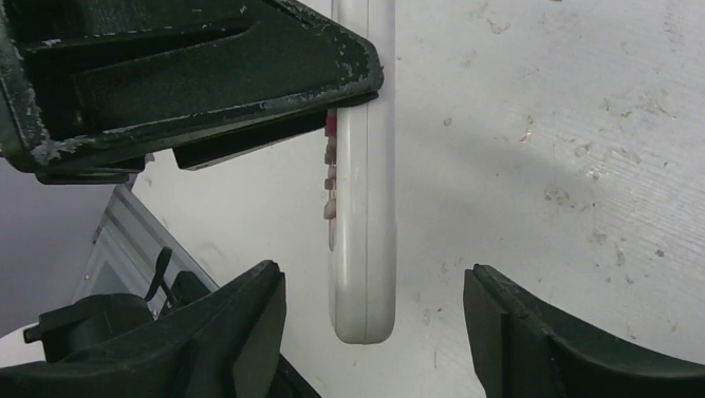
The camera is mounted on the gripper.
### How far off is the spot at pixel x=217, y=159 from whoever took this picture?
It's roughly 18.5 centimeters from the lens.

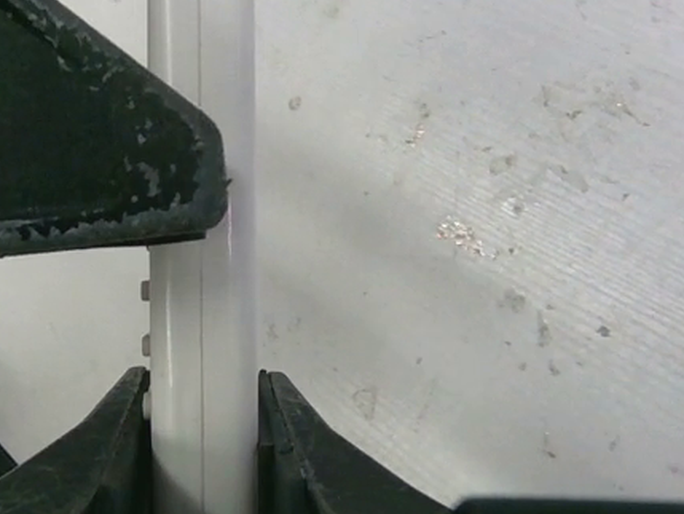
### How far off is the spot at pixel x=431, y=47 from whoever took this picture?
It's roughly 31.9 centimeters from the lens.

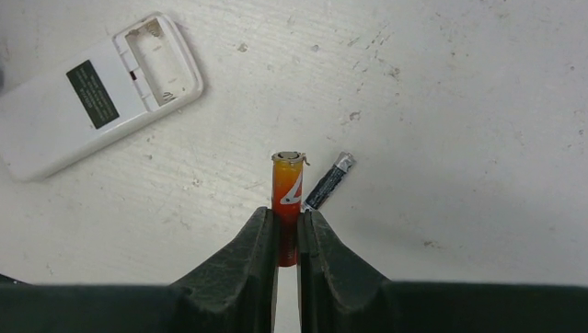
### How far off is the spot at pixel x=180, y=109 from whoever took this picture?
It's roughly 24.6 centimeters from the lens.

